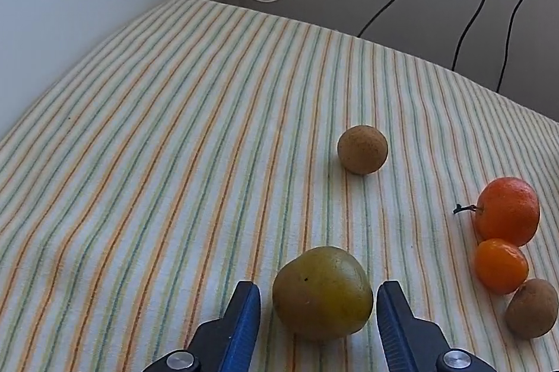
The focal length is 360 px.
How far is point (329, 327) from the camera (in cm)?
10.7
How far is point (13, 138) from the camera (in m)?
0.138
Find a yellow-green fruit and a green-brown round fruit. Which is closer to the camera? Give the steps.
Yellow-green fruit: at (320, 291), depth ≈ 10.6 cm
Green-brown round fruit: at (534, 304), depth ≈ 13.2 cm
Depths: 10.6 < 13.2
Closer to the camera: yellow-green fruit
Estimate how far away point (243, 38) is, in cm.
24.2
